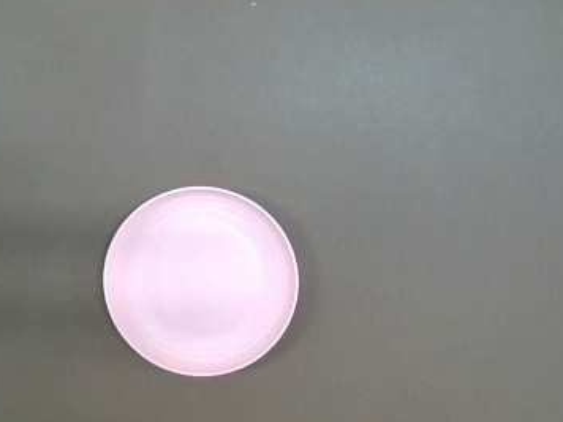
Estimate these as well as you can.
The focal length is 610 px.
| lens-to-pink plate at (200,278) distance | 639 millimetres |
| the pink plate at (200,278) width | 197 millimetres |
